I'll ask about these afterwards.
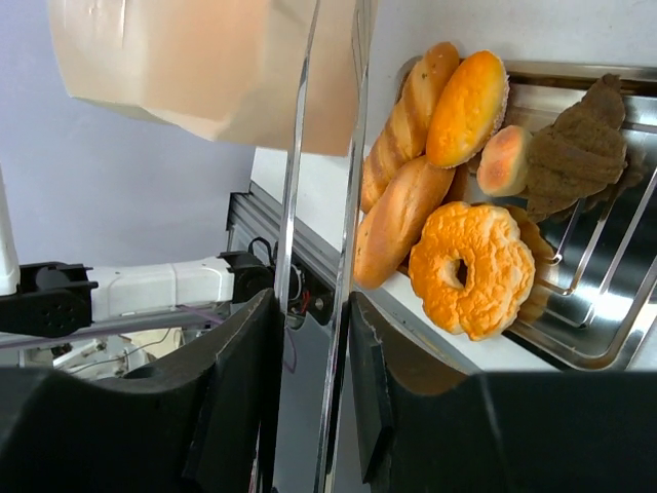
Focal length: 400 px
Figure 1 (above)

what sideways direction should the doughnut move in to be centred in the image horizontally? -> Left.
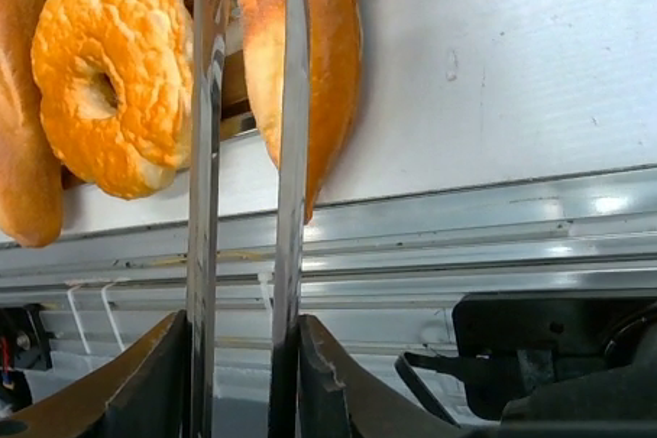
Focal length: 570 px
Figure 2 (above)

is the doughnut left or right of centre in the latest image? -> Left.
